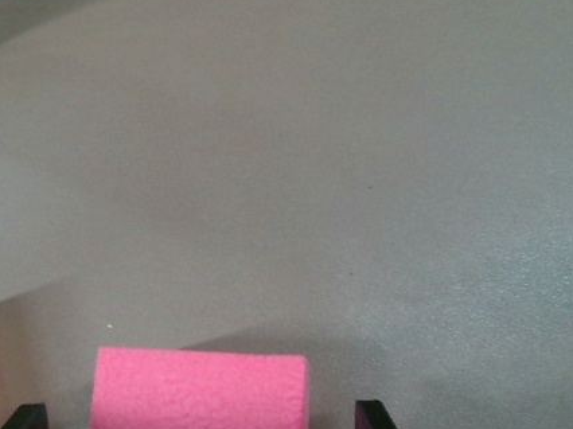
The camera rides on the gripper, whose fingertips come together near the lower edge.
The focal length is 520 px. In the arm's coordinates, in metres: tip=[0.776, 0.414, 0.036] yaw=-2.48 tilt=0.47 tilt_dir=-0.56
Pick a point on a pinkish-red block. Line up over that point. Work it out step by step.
Pinkish-red block: pixel (209, 408)
Where the gripper would land: (203, 410)
Gap right in the image: about 0.006 m
Gap up in the image: about 0.001 m
Image right, in the arm's axes = (cos(yaw), sin(yaw)) = (cos(-2.48), sin(-2.48)) = (-0.789, -0.614)
Image up, in the arm's axes = (-sin(yaw), cos(yaw)) = (0.614, -0.789)
Move = gap right * image right + gap up * image up = 0.006 * (-0.789, -0.614) + 0.001 * (0.614, -0.789) = (-0.004, -0.004) m
New position = tip + move = (0.776, 0.414) + (-0.004, -0.004) = (0.772, 0.410) m
Length of the move = sqrt((-0.004)^2 + (-0.004)^2) = 0.006 m
Lined up before the move (within 0.02 m)? 0.006 < 0.02, so yes
